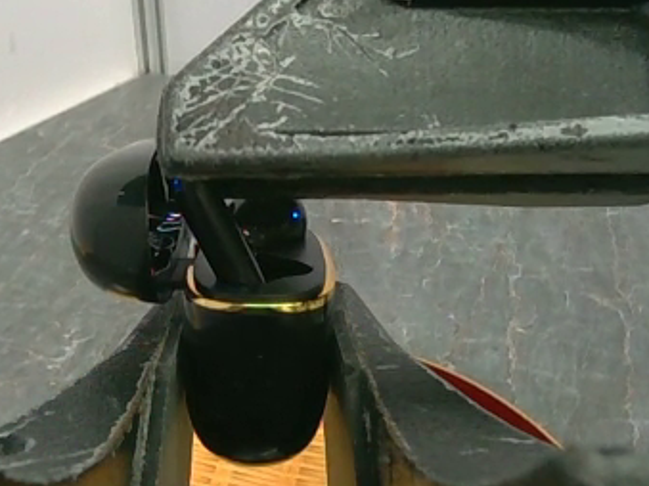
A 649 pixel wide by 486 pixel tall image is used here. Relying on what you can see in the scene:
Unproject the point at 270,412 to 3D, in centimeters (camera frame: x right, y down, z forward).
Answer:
(-0.8, 2.4, 11.0)

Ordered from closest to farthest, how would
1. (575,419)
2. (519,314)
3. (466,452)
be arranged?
(466,452)
(575,419)
(519,314)

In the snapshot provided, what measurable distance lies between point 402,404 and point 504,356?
417 millimetres

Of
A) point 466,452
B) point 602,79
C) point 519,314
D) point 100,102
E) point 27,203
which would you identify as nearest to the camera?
point 466,452

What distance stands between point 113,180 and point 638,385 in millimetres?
441

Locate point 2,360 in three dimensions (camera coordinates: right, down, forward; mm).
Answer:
(-207, 76, 472)

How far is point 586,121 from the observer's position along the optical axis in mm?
94

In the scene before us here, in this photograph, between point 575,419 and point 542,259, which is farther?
point 542,259

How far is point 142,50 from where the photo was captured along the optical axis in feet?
3.191

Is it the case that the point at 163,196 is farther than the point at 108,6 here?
No

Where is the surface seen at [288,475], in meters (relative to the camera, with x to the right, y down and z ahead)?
(-0.019, 0.117, 0.383)

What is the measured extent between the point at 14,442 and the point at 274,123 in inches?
1.98

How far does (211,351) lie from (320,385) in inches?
0.73

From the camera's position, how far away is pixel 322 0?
10.2cm

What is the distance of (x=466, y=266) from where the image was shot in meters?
0.580

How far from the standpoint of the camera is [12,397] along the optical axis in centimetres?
44.5

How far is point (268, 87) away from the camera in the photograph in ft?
0.327

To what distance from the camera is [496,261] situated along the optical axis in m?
0.586

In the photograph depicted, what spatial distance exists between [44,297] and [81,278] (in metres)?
0.033

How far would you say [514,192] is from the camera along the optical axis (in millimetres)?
119

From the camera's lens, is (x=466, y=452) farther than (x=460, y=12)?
No

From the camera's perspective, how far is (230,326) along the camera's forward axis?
0.340ft
